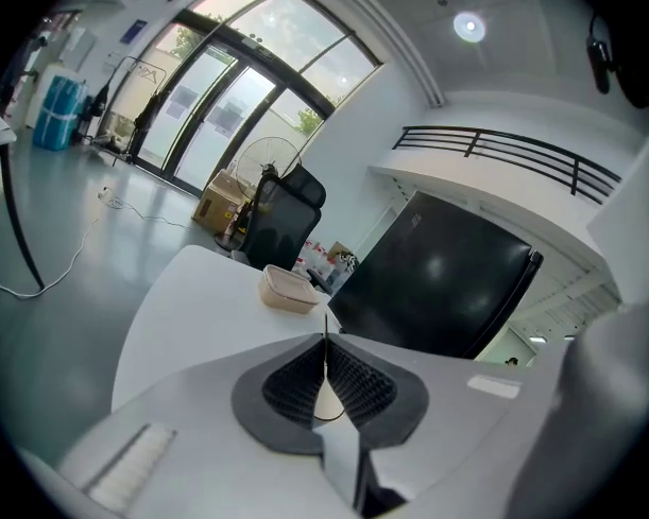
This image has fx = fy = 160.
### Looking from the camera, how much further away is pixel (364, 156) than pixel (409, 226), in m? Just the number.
2.236

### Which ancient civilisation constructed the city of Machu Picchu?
The Inca civilisation

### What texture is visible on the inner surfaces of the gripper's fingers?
A grid of small raised bumps

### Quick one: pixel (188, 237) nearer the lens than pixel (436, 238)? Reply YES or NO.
NO

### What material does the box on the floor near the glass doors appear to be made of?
The box appears to be made of cardboard.

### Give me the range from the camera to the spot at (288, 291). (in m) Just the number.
0.387

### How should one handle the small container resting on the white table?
It should be gripped gently by its opposite sides and kept level while being lifted.

